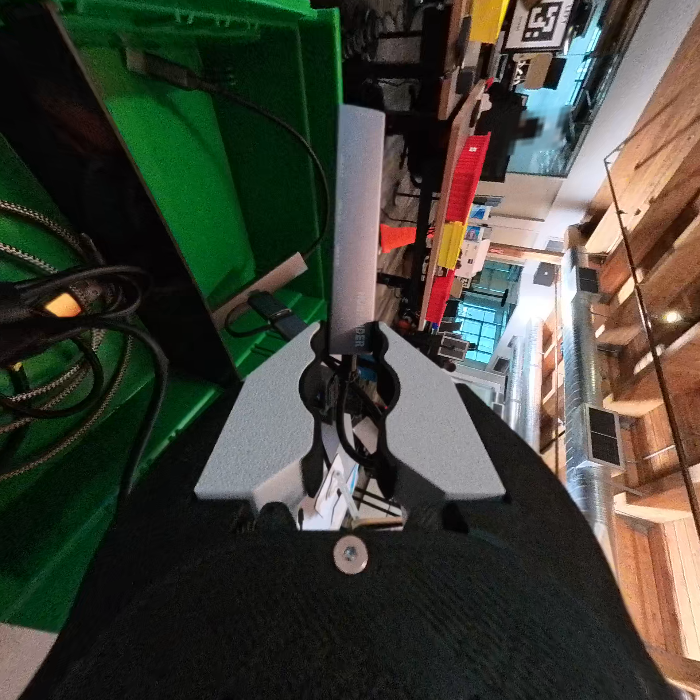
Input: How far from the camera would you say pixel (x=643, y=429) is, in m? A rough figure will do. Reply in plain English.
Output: I'd say 3.6 meters.
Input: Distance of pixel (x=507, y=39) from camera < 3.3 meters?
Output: Yes
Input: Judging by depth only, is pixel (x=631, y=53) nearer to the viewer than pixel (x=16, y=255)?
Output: No
